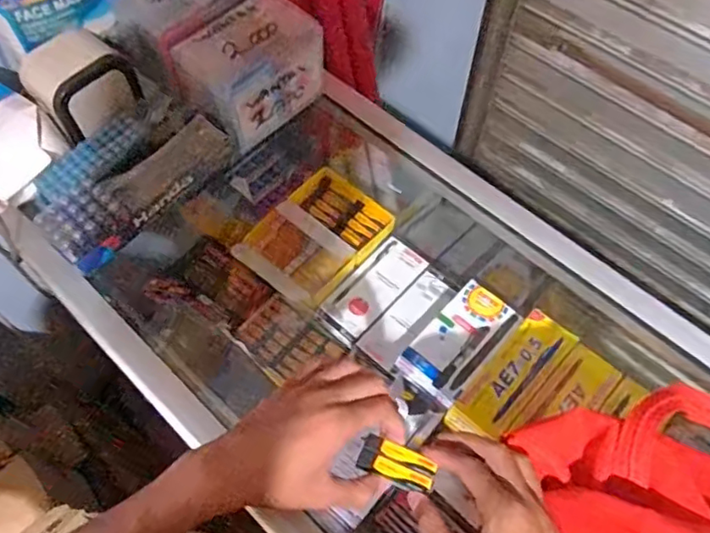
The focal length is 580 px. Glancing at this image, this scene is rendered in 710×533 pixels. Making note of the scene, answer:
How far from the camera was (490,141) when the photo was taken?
40.45 inches

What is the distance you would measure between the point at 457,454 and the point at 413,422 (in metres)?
0.215

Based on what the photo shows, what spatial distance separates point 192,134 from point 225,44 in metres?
0.089

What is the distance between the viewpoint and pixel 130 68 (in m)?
0.562

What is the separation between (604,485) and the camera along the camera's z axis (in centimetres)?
41.7

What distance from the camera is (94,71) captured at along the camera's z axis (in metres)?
0.543

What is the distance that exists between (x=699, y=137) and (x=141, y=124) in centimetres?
68.0

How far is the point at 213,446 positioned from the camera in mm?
398

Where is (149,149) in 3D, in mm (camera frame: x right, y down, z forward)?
(-200, -113, 559)

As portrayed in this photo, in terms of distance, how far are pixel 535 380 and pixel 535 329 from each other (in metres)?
0.059

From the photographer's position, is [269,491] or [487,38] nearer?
[269,491]

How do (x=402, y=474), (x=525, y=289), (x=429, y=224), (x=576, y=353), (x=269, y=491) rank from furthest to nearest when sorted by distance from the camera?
1. (x=429, y=224)
2. (x=525, y=289)
3. (x=576, y=353)
4. (x=402, y=474)
5. (x=269, y=491)

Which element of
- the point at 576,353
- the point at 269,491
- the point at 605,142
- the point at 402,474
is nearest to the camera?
the point at 269,491

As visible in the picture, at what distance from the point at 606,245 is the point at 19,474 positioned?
0.948m

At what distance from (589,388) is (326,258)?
34.3 cm

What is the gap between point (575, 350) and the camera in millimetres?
627

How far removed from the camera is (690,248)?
0.897 meters

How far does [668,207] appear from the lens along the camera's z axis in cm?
88.2

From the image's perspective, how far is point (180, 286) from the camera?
727mm

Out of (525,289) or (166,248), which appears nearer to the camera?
(525,289)

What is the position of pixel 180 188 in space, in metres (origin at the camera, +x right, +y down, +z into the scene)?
(-0.170, -0.075, 0.560)

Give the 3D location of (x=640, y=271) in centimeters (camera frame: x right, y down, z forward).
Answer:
(48.1, 1.1, 99.9)
